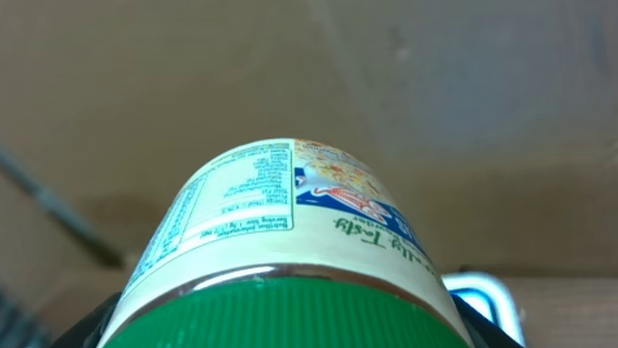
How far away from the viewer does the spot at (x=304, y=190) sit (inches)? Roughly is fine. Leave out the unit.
3
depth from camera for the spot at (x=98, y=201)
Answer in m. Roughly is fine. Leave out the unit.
0.55
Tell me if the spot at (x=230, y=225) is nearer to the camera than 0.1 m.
Yep
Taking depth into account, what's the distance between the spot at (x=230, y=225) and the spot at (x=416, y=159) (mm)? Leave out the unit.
258
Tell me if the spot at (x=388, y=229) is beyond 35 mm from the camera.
Yep
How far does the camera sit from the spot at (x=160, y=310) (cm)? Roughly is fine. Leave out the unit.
6
